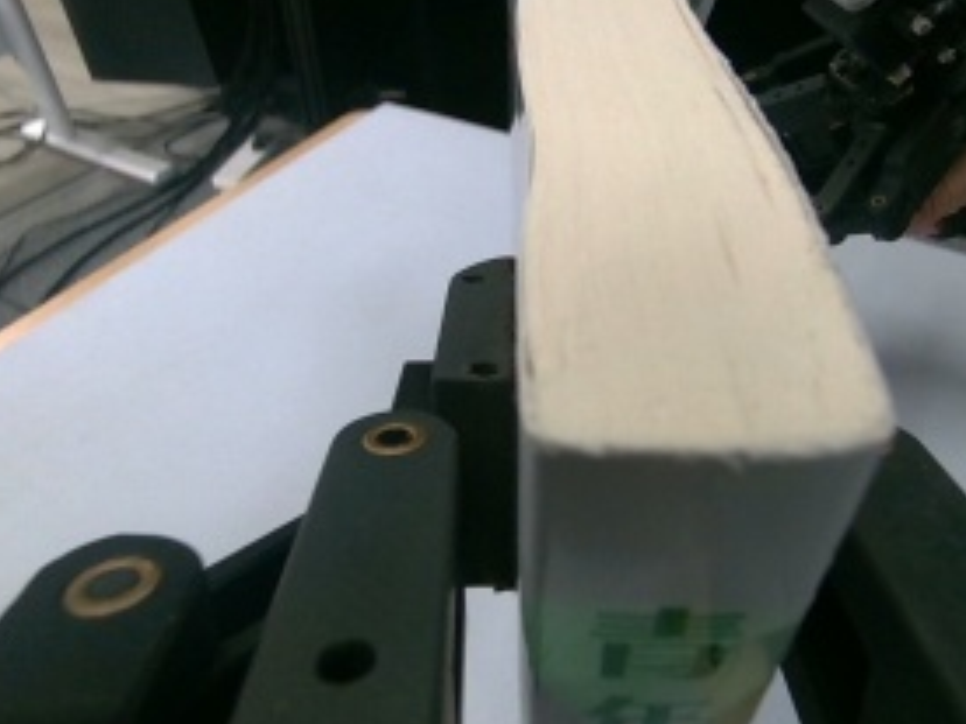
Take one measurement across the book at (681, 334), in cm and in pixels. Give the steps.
True size ≈ 2.3 cm
Opposite edges: (519, 337), (858, 331)
Size in pixels = √((858 − 519)² + (337 − 331)²) = 339 px
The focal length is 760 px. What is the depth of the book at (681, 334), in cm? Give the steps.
Depth = focal length × true size / size in pixels = 760 × 2.3 / 339 = 5.2 cm
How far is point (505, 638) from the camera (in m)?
0.296
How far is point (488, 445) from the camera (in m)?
0.085
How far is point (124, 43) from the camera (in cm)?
187.1
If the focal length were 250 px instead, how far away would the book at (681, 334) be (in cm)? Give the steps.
Depth = focal length × true size / size in pixels = 250 × 2.3 / 339 = 1.7 cm
